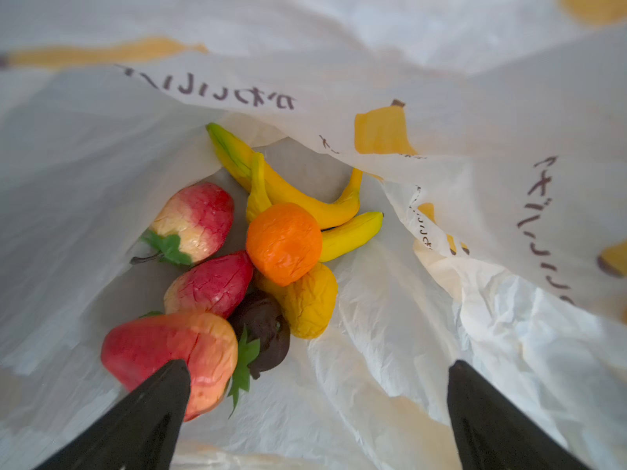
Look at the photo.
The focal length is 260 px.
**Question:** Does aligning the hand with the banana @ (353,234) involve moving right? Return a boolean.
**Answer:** True

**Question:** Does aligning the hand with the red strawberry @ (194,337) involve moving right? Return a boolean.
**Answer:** False

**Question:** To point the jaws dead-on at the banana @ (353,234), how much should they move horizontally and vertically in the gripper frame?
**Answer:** Shift 4.7 cm right and 5.4 cm down.

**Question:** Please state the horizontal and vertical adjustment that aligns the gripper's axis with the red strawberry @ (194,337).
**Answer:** Move 6.9 cm left and 3.4 cm down.

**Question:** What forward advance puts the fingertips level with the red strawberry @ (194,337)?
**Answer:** Around 4.9 cm forward.

